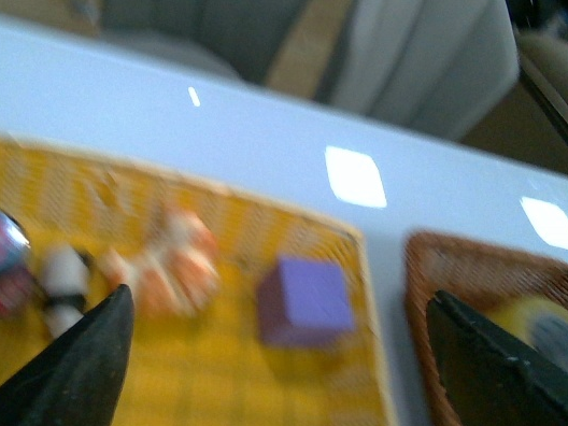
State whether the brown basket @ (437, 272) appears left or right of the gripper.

Right

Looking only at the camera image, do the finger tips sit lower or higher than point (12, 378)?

Higher

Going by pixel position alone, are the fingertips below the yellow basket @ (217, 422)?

Nope

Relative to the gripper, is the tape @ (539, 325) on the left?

Nope

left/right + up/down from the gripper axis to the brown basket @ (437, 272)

20.7 centimeters right, then 21.6 centimeters down

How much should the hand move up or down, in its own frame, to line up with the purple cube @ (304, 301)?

16.0 centimeters down

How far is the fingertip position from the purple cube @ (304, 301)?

24.4 centimeters

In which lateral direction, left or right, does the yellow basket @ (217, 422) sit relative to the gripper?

Left

